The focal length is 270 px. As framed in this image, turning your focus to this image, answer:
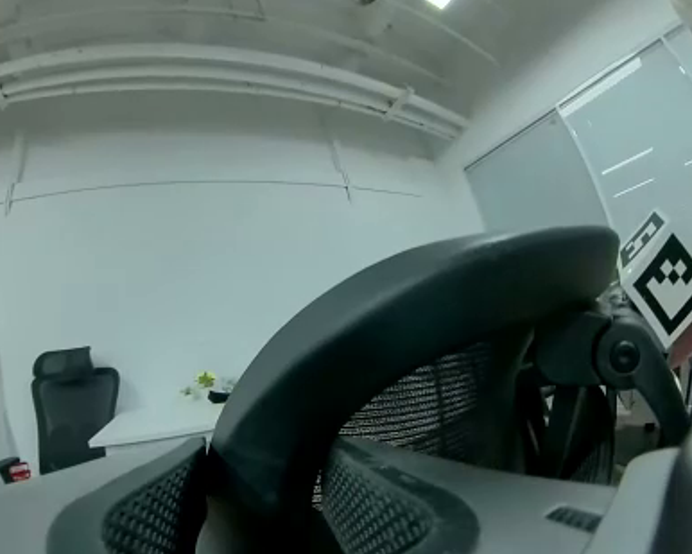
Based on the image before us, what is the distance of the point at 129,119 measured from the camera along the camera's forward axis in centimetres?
156.5

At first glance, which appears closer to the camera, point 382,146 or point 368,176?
point 368,176

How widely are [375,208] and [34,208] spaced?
2680 mm

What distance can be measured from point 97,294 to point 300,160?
1.878 m

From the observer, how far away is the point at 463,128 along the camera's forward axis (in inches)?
117.87

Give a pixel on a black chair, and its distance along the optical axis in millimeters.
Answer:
(69, 402), 824 millimeters

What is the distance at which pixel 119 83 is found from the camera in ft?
3.973

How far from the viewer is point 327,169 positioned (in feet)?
7.818

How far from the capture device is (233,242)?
170.9 cm

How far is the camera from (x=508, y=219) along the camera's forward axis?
2744 mm

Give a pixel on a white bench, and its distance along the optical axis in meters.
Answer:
[160,424], 0.840 meters

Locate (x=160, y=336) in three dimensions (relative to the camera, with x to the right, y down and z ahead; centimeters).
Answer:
(-104.8, 33.1, 128.3)

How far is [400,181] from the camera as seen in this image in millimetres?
2867

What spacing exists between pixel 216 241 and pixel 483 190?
2743 millimetres

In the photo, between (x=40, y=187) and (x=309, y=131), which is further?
(x=309, y=131)

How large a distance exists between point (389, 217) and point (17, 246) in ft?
9.601

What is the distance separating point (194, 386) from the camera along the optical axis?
1270mm

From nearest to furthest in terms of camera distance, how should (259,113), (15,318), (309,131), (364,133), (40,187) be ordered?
(15,318), (40,187), (259,113), (309,131), (364,133)

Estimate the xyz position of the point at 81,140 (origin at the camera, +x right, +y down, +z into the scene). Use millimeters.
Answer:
(-1844, -1116, 1311)
